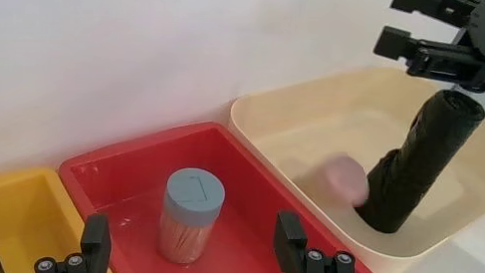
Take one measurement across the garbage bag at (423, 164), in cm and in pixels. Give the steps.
True size ≈ 4.8 cm
Edges: (402, 147), (439, 176)
Apparent size = √((439 − 402)² + (176 − 147)²) = 47 px
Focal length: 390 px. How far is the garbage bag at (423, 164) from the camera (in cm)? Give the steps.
Depth = focal length × true size ÷ apparent size = 390 × 4.8 ÷ 47 = 39.8 cm
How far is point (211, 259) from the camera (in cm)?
39.3
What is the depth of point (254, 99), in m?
0.48
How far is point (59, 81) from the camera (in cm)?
31.6
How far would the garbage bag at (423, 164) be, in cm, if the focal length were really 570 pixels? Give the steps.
Depth = focal length × true size ÷ apparent size = 570 × 4.8 ÷ 47 = 58.2 cm
